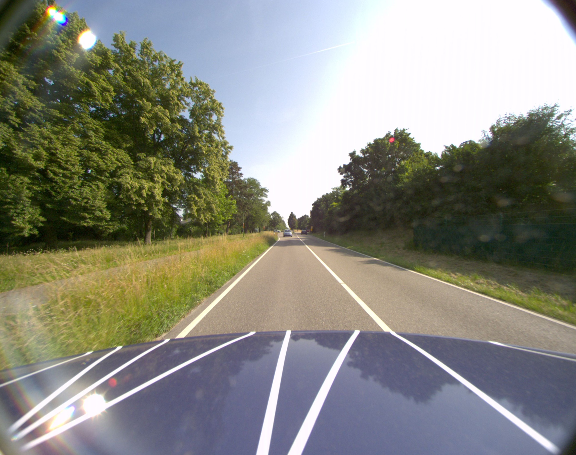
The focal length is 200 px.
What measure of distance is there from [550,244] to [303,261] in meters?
8.14

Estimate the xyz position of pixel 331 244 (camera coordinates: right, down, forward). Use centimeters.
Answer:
(429, 153, 2064)

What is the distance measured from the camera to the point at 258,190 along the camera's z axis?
6464 centimetres

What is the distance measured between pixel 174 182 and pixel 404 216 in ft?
66.5

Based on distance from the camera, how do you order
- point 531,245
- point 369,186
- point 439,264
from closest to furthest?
point 531,245
point 439,264
point 369,186

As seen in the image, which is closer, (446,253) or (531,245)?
(531,245)

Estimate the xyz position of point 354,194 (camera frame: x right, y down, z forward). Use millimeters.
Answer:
(9548, -5168, 29668)

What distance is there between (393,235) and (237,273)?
1600cm

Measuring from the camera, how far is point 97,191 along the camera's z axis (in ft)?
44.4

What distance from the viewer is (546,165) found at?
34.2 feet

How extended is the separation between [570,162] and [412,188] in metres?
7.79

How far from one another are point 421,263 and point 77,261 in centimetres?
1540

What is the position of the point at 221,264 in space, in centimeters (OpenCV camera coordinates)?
(-244, 124, 728)

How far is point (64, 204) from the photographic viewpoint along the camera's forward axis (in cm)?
1268

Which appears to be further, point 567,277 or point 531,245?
point 531,245

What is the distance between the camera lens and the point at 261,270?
8239 millimetres

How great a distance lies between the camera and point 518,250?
263 inches

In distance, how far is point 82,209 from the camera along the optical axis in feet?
41.7

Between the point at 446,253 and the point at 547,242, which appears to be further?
the point at 446,253

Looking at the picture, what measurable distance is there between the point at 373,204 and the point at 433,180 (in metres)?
7.06

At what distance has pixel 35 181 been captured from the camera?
1280cm

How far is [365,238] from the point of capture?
2334cm

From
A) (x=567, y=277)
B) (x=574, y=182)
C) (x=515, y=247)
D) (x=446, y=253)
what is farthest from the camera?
(x=574, y=182)
